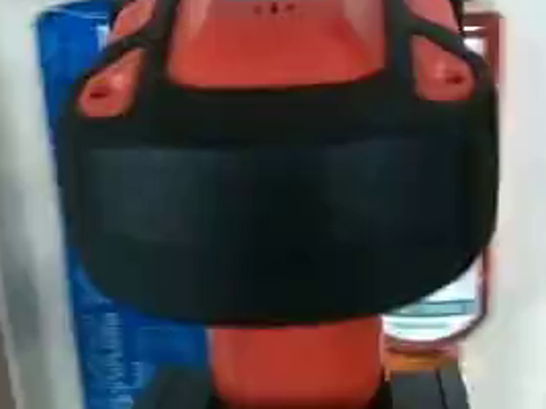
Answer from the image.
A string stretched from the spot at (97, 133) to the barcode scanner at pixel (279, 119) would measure 2.1 centimeters.
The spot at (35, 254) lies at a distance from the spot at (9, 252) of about 1.2 centimeters.
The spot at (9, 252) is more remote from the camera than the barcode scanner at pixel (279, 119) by 28.9 centimeters.
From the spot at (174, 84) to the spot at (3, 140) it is 28.1 centimeters.
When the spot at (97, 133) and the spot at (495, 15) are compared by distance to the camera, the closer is the spot at (97, 133).
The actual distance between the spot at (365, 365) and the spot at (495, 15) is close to 18.1 centimeters.
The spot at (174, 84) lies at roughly 9.9 centimeters from the camera.
